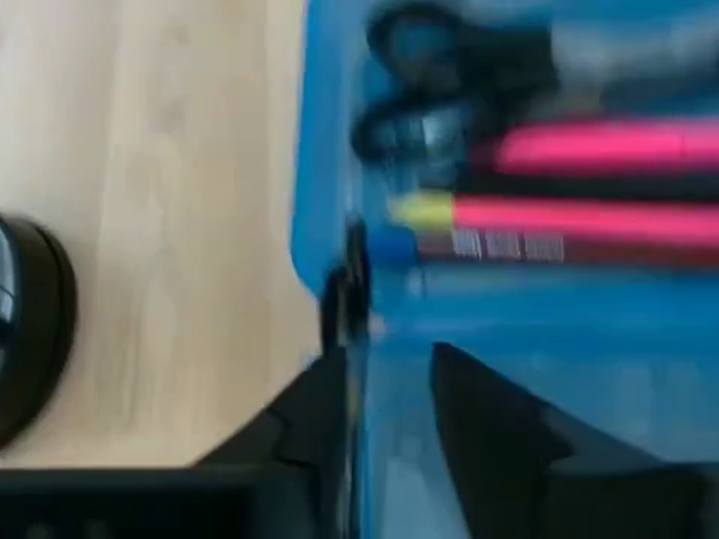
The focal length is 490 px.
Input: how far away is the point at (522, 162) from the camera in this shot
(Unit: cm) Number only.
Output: 16.0
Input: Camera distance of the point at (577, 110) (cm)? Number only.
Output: 16.6
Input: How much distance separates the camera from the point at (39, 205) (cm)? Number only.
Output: 24.3
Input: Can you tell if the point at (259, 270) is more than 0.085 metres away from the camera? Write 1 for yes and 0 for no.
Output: 1
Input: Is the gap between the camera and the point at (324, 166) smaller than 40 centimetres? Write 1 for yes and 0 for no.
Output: 1
